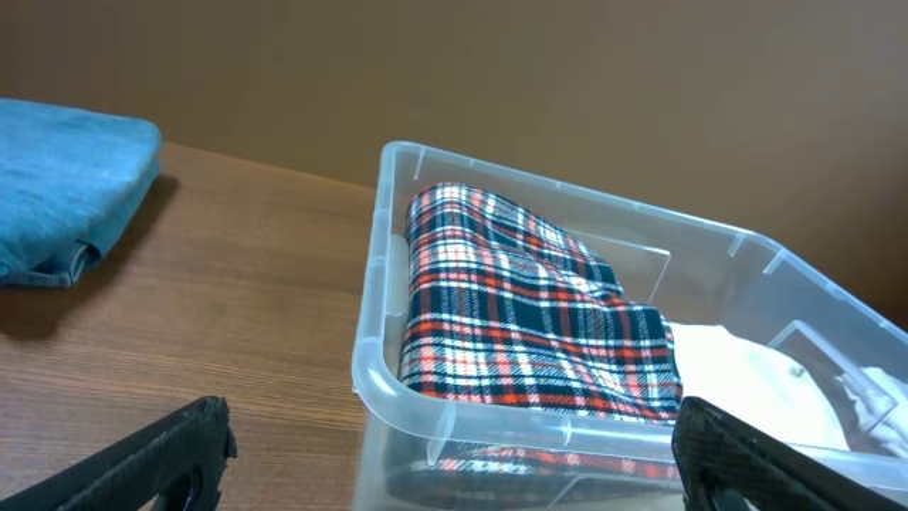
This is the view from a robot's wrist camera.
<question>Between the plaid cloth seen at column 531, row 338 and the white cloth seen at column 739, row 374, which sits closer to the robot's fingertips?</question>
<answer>the plaid cloth</answer>
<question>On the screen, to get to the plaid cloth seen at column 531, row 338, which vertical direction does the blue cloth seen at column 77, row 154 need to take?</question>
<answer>down</answer>
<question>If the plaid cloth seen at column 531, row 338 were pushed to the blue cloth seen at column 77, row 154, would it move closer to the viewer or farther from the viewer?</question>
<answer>farther</answer>
